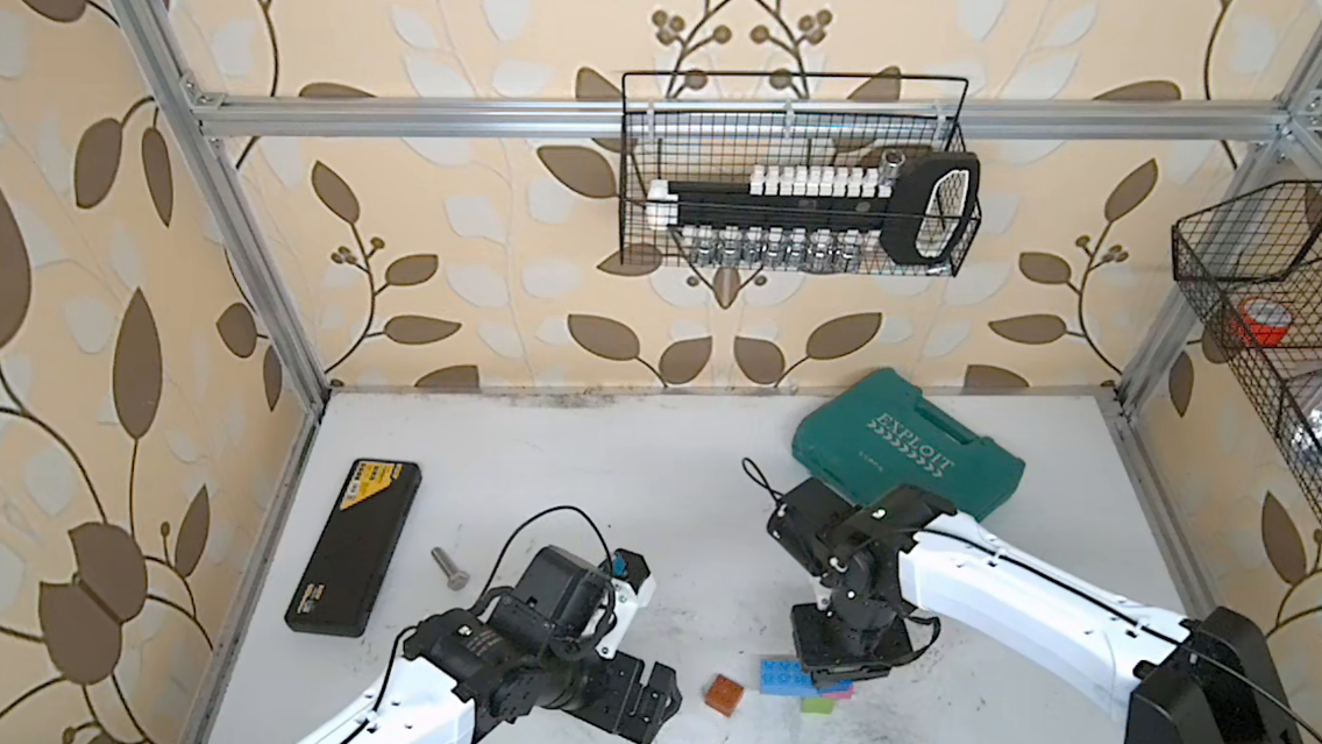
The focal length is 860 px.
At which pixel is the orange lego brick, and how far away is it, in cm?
(723, 693), 93.0 cm
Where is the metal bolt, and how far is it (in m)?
(459, 580), 1.027 m
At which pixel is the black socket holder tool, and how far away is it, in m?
(923, 207), 0.849 m
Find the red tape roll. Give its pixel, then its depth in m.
(1264, 323), 0.816 m
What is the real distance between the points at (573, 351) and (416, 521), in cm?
31.7
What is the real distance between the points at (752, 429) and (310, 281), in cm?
62.2
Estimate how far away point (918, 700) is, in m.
0.939
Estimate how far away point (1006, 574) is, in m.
0.565
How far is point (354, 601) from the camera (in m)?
0.991
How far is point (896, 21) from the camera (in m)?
0.866
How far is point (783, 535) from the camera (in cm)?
73.5
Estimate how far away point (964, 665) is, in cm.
96.3
